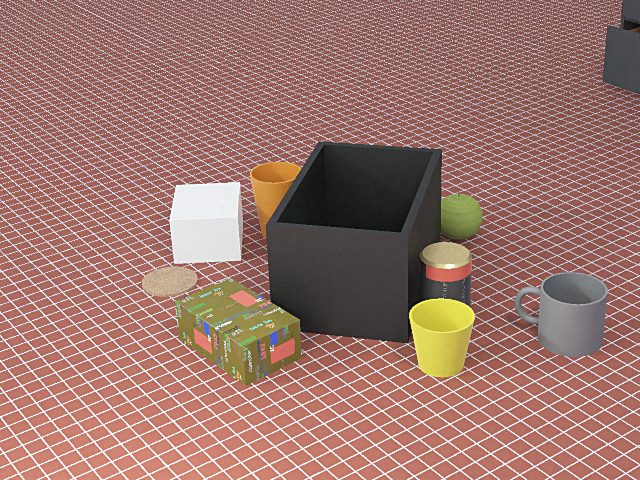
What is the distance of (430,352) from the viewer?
59.24 inches

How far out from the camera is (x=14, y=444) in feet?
4.695

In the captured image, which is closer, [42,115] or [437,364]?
[437,364]

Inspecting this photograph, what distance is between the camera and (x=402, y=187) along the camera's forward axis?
1813 mm

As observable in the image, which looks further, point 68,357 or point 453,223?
point 453,223

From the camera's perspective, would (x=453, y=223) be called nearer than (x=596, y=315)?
No

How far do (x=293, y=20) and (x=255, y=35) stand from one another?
0.493ft

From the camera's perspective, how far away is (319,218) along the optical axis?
1.825 meters

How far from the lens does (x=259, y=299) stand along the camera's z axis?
5.245ft

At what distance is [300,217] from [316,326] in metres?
0.178

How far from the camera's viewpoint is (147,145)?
89.44 inches

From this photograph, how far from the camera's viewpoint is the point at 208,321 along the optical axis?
1.552m

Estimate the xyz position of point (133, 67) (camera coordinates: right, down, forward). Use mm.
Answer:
(-444, -411, 2696)

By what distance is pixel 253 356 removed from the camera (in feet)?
4.967

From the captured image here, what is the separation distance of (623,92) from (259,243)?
3.236 feet

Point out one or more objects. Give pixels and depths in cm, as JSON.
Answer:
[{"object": "mug", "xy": [566, 319], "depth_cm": 153.3}]

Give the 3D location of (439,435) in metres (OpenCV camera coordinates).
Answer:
(0.149, 0.244, 1.416)

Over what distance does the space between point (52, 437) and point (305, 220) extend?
0.518 meters
